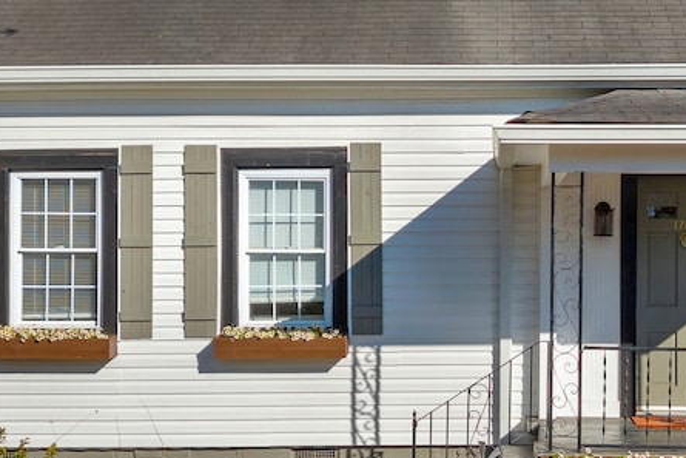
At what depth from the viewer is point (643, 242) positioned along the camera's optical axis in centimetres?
752

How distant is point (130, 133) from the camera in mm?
8241

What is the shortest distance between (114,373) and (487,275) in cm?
305

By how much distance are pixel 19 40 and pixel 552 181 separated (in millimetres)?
4547

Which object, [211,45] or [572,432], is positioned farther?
[211,45]

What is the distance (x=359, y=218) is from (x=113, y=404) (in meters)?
2.46

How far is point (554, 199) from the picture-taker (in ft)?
22.5

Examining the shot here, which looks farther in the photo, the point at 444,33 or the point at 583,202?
the point at 444,33

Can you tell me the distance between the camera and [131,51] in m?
8.35

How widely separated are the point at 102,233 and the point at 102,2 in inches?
89.3

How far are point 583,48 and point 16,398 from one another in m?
5.29

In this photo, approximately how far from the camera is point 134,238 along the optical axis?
26.8 ft

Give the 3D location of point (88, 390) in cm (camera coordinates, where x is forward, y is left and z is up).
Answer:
(823, 199, -129)

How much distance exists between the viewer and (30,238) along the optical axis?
8.43m

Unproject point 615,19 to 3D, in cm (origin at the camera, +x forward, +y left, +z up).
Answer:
(827, -229, 176)

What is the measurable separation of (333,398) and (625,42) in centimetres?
368

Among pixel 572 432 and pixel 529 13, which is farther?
pixel 529 13

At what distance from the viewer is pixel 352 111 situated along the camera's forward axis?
800 cm

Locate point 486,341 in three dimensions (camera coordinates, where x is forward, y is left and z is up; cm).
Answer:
(780, -113, -89)

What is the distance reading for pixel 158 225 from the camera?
8.19m

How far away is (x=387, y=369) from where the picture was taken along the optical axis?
7.91m
